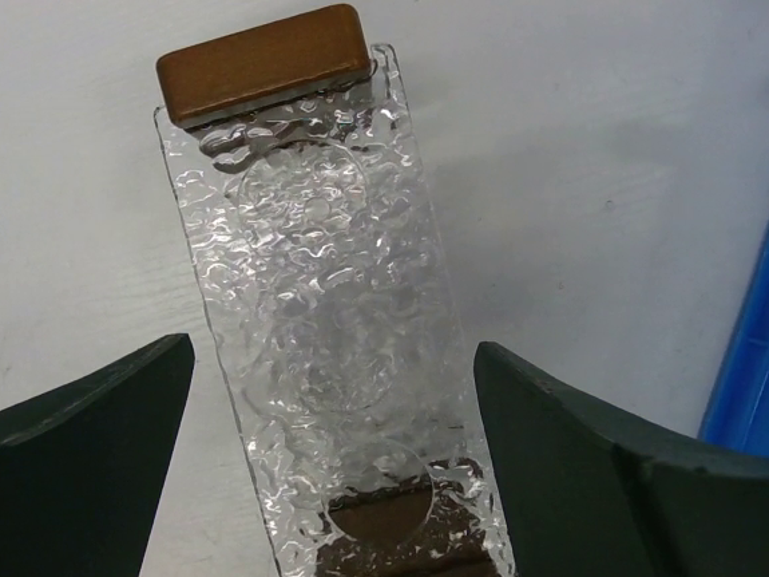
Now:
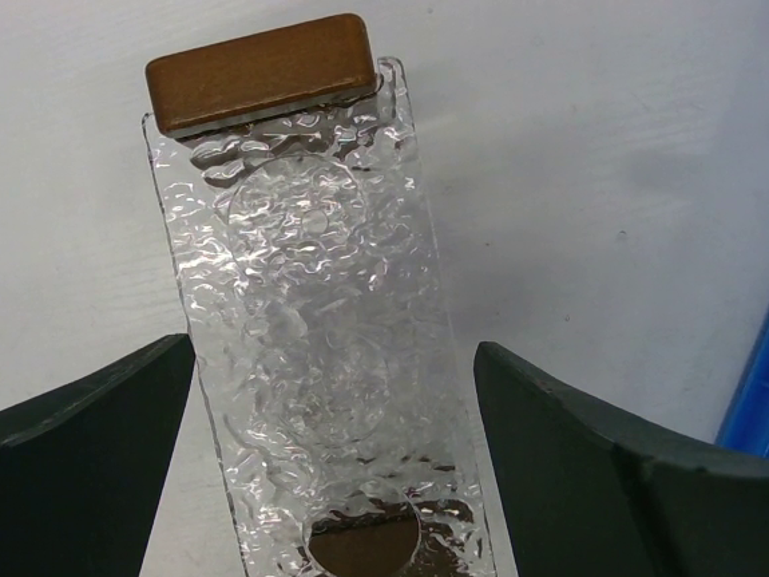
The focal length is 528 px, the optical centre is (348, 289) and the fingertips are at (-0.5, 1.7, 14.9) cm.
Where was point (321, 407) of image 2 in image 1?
[333, 378]
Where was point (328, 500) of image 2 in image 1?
[344, 474]
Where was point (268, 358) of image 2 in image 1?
[281, 332]
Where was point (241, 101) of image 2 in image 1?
[246, 88]
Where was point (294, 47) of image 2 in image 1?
[293, 37]
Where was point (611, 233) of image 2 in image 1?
[599, 203]
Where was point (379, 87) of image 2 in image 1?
[373, 71]
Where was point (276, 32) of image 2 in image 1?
[276, 24]
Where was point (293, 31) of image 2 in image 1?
[291, 22]
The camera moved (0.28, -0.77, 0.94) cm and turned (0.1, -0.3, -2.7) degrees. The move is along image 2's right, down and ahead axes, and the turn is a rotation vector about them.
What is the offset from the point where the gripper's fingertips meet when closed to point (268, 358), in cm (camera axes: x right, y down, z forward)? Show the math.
In image 1: (281, 332)
Lens distortion: small
Corrected for the turn = (281, 332) rotated by (-0.1, 0.3, 2.7) degrees = (282, 330)
Shift in y = 330 − 358 = -28 px
Pixels from centre = 330 − 289 = 41 px
Depth = (focal length × move down − pixels from centre × move ahead) ÷ shift = (528 × (-0.77) − 41 × 0.94) ÷ (-28) = (-406.56 − 38.54) ÷ (-28) = -445.1 ÷ (-28) = 15.9 cm
Right of the camera = (x − centre x) × depth ÷ focal length = (268 − 348) × 15.9 ÷ 528 = -2.4 cm
Down from the camera = (y − centre y) × depth ÷ focal length = (358 − 289) × 15.9 ÷ 528 = 2.1 cm
Offset = (right, down, depth) − fingertips = (-2.4, 2.1, 15.9) − (-0.5, 1.7, 14.9) = (-1.9, 0.4, 1.0) cm
Between the fingers? yes
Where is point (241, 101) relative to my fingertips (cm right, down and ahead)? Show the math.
In image 1: (246, 88)
Lens distortion: small
Corrected for the turn = (246, 88) rotated by (-0.1, 0.3, 2.7) degrees = (258, 85)
Shift in x = 258 − 241 = 17 px
Pixels from centre = 258 − 348 = -90 px
Depth = (focal length × move right − pixels from centre × move ahead) ÷ shift = (528 × 0.28 − (-90) × 0.94) ÷ 17 = (147.84 − (-84.6)) ÷ 17 = 232.44 ÷ 17 = 13.7 cm
Right of the camera = (x − centre x) × depth ÷ focal length = (241 − 348) × 13.7 ÷ 528 = -2.8 cm
Down from the camera = (y − centre y) × depth ÷ focal length = (101 − 289) × 13.7 ÷ 528 = -4.9 cm
Offset = (right, down, depth) − fingertips = (-2.8, -4.9, 13.7) − (-0.5, 1.7, 14.9) = (-2.3, -6.6, -1.2) cm
Between the fingers? no
